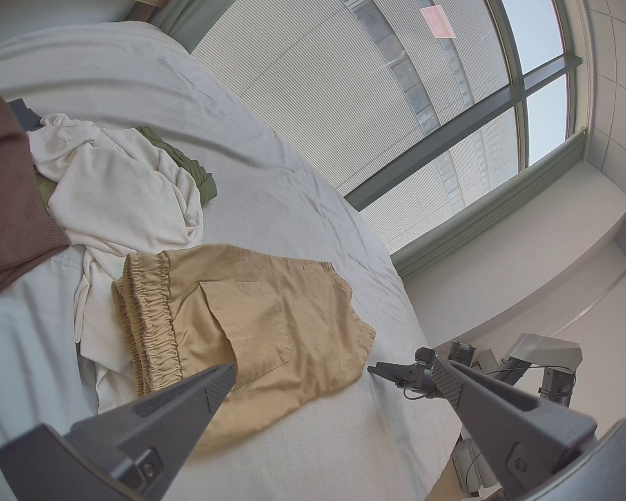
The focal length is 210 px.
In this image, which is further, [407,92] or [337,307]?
[407,92]

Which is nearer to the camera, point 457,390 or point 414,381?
point 457,390

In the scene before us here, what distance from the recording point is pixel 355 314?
524 millimetres

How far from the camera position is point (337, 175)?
1.422 meters

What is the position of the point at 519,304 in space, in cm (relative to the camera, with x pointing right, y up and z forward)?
(187.5, -47.9, 136.8)

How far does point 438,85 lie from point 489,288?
1711 mm

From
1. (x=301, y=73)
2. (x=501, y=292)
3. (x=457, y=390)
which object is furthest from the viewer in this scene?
(x=501, y=292)

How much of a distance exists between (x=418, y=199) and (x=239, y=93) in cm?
142.9

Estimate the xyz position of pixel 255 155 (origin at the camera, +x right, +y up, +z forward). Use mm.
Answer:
(-173, 282, 598)

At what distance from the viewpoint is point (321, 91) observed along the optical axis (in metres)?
1.012

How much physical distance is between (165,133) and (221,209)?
0.618ft

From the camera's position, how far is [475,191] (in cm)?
154.9

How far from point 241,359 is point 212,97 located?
793 mm

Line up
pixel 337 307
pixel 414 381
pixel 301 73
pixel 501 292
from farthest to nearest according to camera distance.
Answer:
pixel 501 292 > pixel 301 73 > pixel 337 307 > pixel 414 381

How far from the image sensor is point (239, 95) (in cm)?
93.9

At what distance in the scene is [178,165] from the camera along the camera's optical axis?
27.9cm

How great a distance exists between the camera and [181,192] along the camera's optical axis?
252 mm

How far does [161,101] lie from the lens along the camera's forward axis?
0.354 metres

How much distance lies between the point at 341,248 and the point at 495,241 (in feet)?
6.172

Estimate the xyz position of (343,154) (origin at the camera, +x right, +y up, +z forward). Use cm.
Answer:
(19.3, 63.2, 131.2)

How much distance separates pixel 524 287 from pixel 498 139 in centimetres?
129.2

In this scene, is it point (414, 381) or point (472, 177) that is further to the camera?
point (472, 177)

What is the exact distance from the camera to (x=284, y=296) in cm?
35.2
